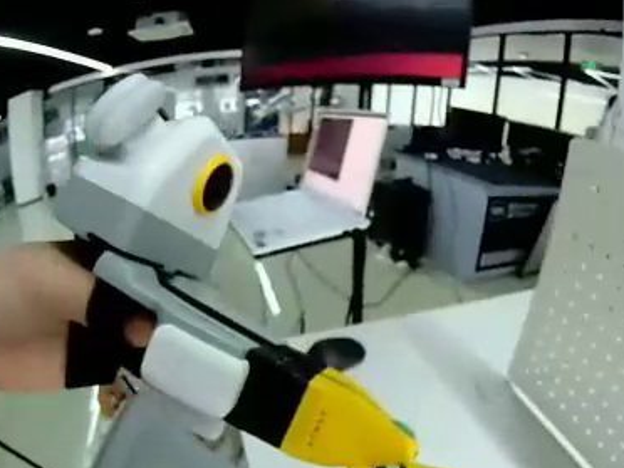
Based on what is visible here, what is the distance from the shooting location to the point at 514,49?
11.417 feet

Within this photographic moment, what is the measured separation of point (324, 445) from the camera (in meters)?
0.099

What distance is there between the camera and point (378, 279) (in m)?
2.431

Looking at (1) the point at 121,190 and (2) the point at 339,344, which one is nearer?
(1) the point at 121,190

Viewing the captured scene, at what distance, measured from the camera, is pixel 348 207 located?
2.658ft

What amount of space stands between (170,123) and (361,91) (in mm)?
757

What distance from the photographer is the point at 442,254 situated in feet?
8.284

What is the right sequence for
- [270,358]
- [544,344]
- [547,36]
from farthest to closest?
[547,36], [544,344], [270,358]

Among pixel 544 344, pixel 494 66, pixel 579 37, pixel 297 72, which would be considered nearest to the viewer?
pixel 544 344

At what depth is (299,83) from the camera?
773 millimetres

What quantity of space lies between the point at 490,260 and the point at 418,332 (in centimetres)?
203.0

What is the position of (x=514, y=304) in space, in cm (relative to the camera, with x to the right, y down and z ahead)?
(42.5, 14.0, 65.4)

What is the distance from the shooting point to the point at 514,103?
3.635m

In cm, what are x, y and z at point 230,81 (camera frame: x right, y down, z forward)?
(-134.7, -239.9, 513.0)

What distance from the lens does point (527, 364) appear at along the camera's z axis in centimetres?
40.0

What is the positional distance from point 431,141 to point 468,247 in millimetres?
1014

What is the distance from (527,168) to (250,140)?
302.5 cm

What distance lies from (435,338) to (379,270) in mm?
2014

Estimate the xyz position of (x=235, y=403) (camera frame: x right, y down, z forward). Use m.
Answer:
(-0.026, 0.052, 0.102)

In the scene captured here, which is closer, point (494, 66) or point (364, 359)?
point (364, 359)

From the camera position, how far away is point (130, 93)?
0.407 ft

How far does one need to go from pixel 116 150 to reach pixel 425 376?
494mm
